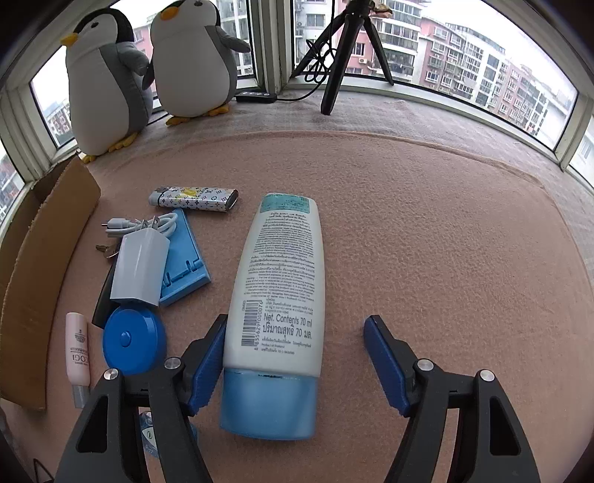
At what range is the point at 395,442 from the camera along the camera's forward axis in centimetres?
8.4

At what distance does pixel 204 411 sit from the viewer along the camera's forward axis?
3.76 inches

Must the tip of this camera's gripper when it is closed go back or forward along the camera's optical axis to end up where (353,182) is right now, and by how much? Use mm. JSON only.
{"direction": "forward", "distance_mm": 51}

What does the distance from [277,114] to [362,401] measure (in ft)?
1.025

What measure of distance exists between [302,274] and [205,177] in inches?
5.68

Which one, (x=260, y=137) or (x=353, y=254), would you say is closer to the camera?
(x=353, y=254)

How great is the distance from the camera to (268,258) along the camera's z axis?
4.42 inches

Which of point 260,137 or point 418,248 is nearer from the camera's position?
point 418,248

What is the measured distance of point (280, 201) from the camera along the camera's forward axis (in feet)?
0.448

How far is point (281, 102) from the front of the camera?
28.5cm

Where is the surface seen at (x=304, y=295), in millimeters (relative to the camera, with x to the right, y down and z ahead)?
(2, 17, 104)

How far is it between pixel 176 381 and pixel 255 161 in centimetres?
18.9

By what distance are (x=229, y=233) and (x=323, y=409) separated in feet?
0.410

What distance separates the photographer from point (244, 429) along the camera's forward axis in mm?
72

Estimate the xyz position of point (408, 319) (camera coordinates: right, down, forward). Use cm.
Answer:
(6.4, 3.6, 12.0)

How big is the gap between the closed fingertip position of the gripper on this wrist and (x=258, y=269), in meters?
0.042

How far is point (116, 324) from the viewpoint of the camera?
0.105 meters

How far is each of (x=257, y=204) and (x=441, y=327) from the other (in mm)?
154

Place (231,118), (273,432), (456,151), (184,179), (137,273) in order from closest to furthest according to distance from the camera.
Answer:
1. (273,432)
2. (137,273)
3. (184,179)
4. (456,151)
5. (231,118)

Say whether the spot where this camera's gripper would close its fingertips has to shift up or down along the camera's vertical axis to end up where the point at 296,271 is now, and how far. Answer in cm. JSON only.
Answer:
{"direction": "up", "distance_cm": 3.0}

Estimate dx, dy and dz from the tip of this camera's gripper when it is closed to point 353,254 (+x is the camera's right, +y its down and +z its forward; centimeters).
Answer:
(3.4, -3.9, 1.5)

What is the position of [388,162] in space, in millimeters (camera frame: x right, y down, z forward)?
(87, -93, 197)

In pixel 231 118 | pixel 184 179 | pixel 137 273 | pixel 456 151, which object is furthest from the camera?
pixel 231 118

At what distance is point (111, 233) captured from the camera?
0.138 m

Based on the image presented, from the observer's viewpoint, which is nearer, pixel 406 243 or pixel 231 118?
pixel 406 243

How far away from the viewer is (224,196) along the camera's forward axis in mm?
159

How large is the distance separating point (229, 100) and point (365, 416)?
0.393 metres
